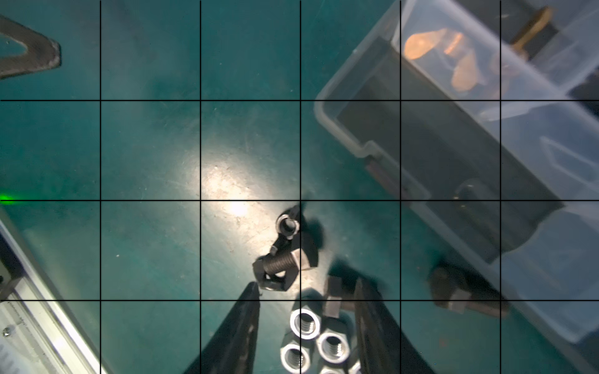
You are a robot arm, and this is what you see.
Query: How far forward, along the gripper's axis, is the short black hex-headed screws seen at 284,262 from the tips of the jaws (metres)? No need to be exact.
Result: 0.05 m
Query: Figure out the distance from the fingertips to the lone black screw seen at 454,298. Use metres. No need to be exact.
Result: 0.10 m
